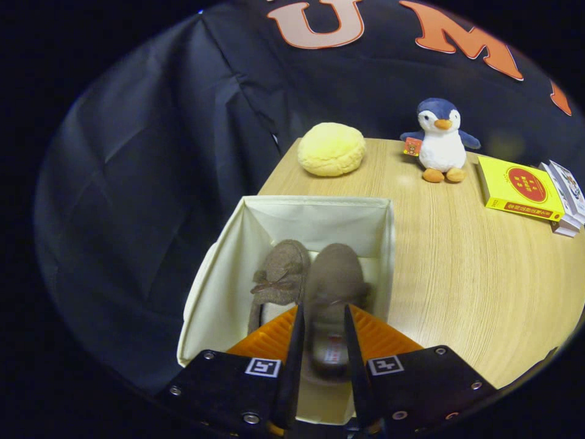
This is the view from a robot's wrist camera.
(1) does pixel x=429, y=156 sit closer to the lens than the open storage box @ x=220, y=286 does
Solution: No
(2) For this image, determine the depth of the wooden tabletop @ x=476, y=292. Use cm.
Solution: Roughly 21.2 centimetres
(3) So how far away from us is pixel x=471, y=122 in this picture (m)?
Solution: Roughly 0.360 metres
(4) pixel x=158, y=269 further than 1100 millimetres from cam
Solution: No
